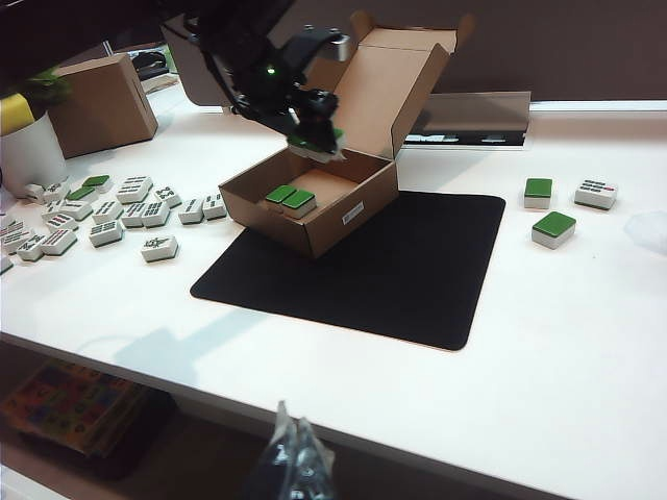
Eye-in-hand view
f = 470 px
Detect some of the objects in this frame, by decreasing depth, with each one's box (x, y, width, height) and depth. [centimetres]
brown cardboard box: [49, 54, 108, 104]; 104.9 cm
white plant pot: [0, 114, 67, 84]; 92.6 cm
open cardboard box: [220, 11, 254, 247]; 76.5 cm
black mat: [191, 192, 313, 158]; 58.6 cm

